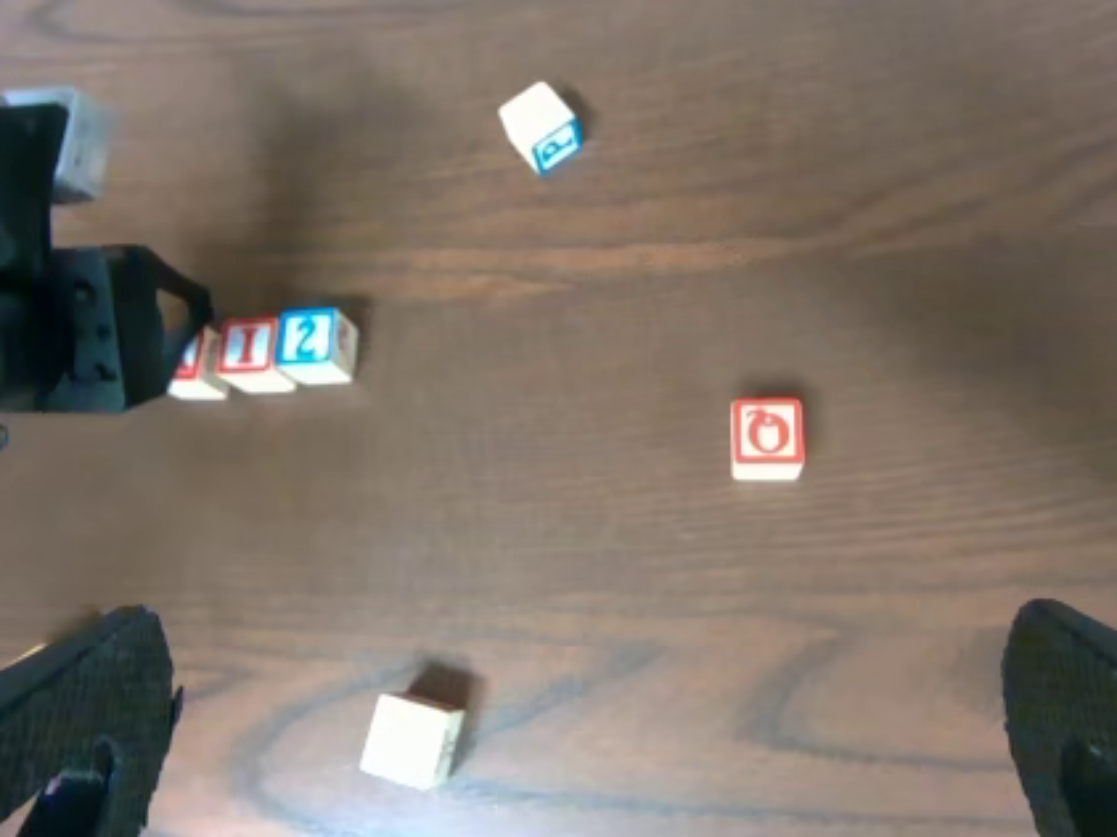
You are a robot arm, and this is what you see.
From this photo, how wide is the block seen at 768,422 (centimetres)?
=> 3.1 centimetres
